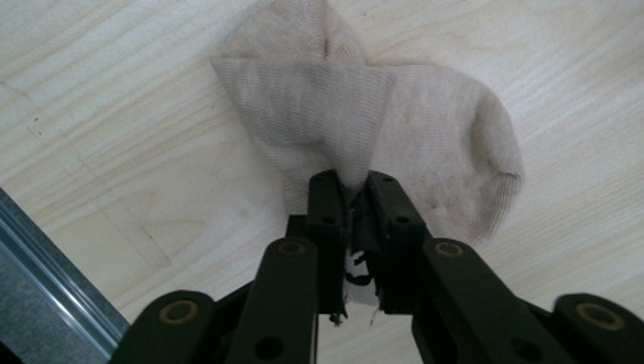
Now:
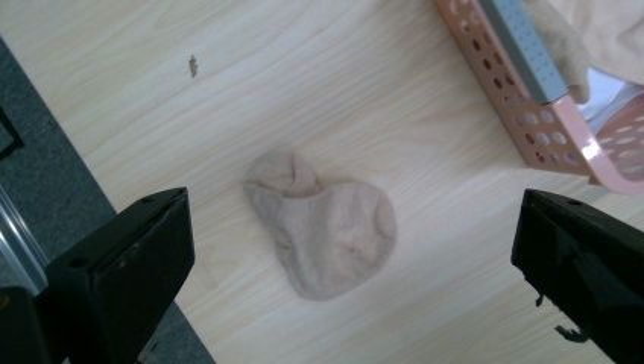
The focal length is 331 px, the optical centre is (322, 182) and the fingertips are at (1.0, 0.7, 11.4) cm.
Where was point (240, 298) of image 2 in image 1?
[214, 280]
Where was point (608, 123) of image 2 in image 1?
out of view
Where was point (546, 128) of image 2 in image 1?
out of view
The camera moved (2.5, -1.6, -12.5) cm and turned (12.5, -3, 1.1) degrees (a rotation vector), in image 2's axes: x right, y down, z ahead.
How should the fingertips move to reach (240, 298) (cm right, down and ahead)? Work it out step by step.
In image 1: (214, 280)
Lens distortion: small
Without the rotation = (214, 280) rotated by (-12.5, 3, -1.1) degrees = (226, 365)
Shift in y = 365 - 298 = 67 px
Pixels from centre = 365 - 182 = 183 px
Depth = (focal length * move down - pixels from centre * move ahead) / shift = (331 * (-1.6) - 183 * (-12.5)) / 67 = (-529.6 - (-2287.5)) / 67 = 1757.9 / 67 = 26.2 cm
Right of the camera = (x - centre x) * depth / focal length = (240 - 322) * 26.2 / 331 = -6.5 cm
Down from the camera = (y - centre y) * depth / focal length = (298 - 182) * 26.2 / 331 = 9.2 cm
From the fingertips = (right, down, depth) - fingertips = (-6.5, 9.2, 26.2) - (1.0, 0.7, 11.4) = (-7.5, 8.5, 14.8) cm
Between the fingers? no
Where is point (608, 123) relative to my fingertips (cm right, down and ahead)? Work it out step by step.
In image 1: out of view, so can't triangulate
Depth by eye ~ 24.1 cm
Right of the camera ~ 21.1 cm
Down from the camera ~ -4.3 cm
From the fingertips = (right, down, depth) - fingertips = (21.1, -4.3, 24.1) - (1.0, 0.7, 11.4) = (20.1, -5.0, 12.7) cm
Between the fingers? no
